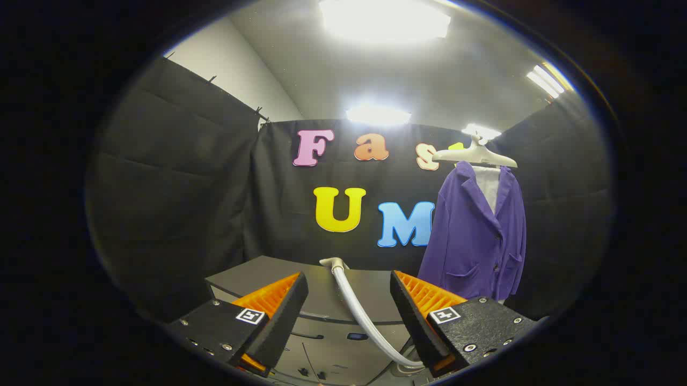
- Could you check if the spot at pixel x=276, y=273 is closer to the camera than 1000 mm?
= yes
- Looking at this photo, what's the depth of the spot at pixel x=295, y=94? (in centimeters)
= 204.0
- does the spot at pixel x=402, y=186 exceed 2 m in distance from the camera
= no
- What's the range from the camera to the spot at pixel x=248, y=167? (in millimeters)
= 1029
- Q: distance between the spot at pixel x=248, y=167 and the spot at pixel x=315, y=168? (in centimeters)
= 46.1
